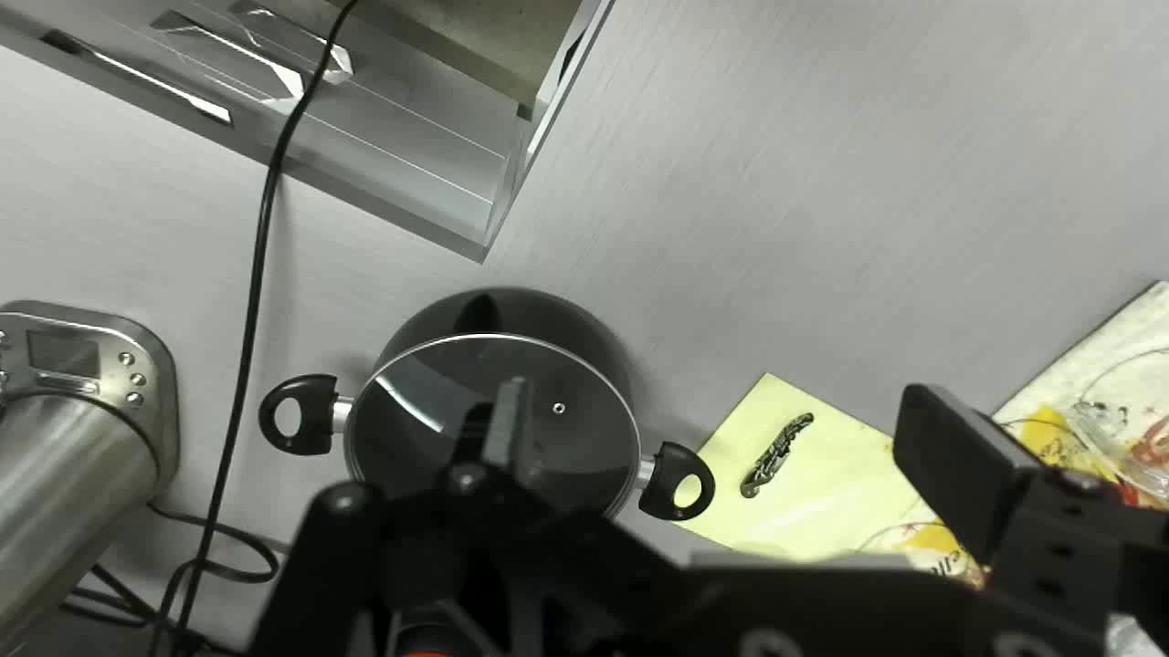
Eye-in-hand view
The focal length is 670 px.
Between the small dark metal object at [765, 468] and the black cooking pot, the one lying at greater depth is the small dark metal object.
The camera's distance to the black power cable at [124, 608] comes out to 83 cm.
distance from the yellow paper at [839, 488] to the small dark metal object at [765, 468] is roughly 9 cm
